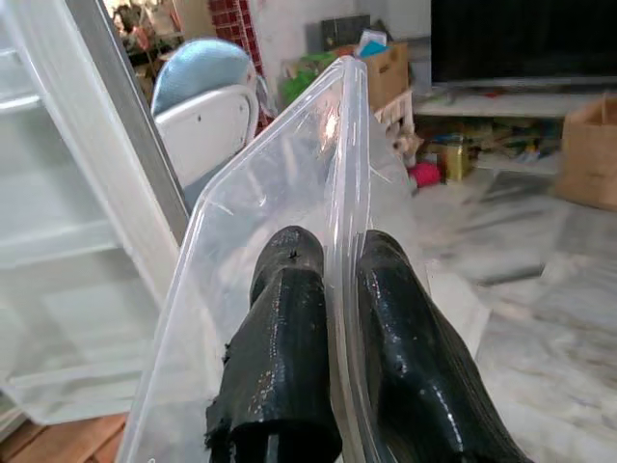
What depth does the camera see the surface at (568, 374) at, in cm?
91.8 centimeters
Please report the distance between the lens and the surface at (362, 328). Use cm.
6.8 centimeters
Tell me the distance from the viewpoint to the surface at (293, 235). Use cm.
9.5 centimeters
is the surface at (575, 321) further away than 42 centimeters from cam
Yes
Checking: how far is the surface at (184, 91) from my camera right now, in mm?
772 millimeters
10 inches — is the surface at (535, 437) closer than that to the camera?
No
